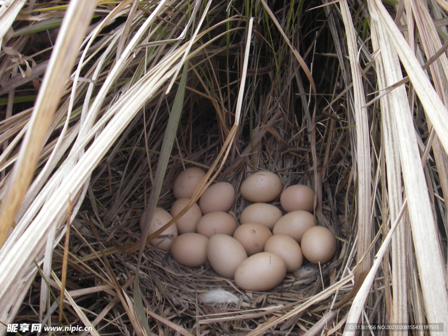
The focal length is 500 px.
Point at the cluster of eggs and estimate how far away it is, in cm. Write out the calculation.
Location: (247, 239)
Opposite edges: (141, 217), (335, 240)
Size in the image = sqrt((335 - 141)^2 + (240 - 217)^2) = 195 px
Physical size: about 22.3 cm
Depth = focal length * physical size / size in the image = 500 * 22.3 / 195 = 57.2 cm
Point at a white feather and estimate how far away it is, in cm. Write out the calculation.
Location: (218, 297)
Opposite edges: (199, 296), (237, 297)
Size in the image = sqrt((237 - 199)^2 + (297 - 296)^2) = 38 px
Physical size: about 4.0 cm
Depth = focal length * physical size / size in the image = 500 * 4.0 / 38 = 52.6 cm
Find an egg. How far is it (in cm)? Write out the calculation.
Location: (260, 272)
Opposite edges: (235, 280), (285, 264)
Size in the image = sqrt((285 - 235)^2 + (280 - 264)^2) = 52 px
Physical size: about 5.5 cm
Depth = focal length * physical size / size in the image = 500 * 5.5 / 52 = 52.9 cm
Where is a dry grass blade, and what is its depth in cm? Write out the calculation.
Location: (394, 199)
Opposite edges: (374, 24), (403, 322)
Size in the image = sqrt((403 - 374)^2 + (322 - 24)^2) = 299 px
Physical size: about 22.6 cm
Depth = focal length * physical size / size in the image = 500 * 22.6 / 299 = 37.8 cm
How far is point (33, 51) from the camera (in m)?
0.481
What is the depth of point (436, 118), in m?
0.323
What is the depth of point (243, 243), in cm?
56.9
